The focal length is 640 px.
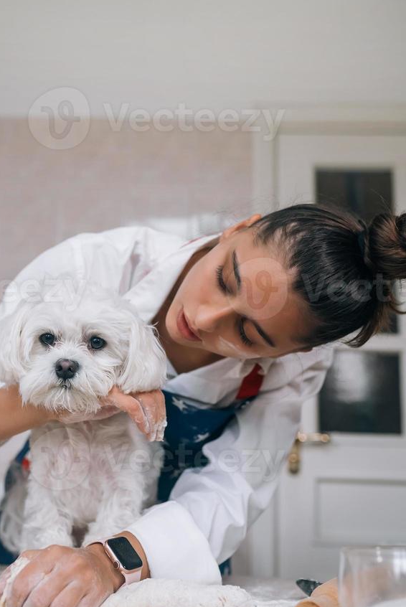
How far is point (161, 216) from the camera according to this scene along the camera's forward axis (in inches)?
106

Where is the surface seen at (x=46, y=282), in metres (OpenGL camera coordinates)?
(-0.27, 0.04, -1.11)

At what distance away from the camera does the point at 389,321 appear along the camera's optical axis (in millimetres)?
1157

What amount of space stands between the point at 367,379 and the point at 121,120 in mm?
1525

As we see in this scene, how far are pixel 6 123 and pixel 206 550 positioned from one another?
2335 millimetres

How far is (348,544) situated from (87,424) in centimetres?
176

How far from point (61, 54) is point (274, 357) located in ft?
7.00

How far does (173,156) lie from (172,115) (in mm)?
183

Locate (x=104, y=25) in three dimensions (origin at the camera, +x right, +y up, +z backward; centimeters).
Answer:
(-43, 120, -275)

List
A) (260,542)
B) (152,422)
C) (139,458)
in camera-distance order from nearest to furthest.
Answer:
(152,422) < (139,458) < (260,542)

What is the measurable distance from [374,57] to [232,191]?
85 centimetres

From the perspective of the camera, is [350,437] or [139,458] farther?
[350,437]

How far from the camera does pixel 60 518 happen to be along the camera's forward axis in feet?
3.53

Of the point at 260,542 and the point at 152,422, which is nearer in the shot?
the point at 152,422

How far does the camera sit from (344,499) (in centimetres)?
258

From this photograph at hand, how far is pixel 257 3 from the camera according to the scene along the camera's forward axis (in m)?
2.71

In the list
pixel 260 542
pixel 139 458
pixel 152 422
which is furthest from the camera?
pixel 260 542

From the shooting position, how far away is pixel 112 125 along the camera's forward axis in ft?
9.15

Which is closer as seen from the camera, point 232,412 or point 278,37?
point 232,412

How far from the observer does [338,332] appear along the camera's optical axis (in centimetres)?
107

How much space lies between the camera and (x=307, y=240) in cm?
101

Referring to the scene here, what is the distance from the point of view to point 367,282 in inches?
40.8

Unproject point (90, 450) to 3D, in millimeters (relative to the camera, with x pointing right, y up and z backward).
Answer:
(-192, -251, -1095)
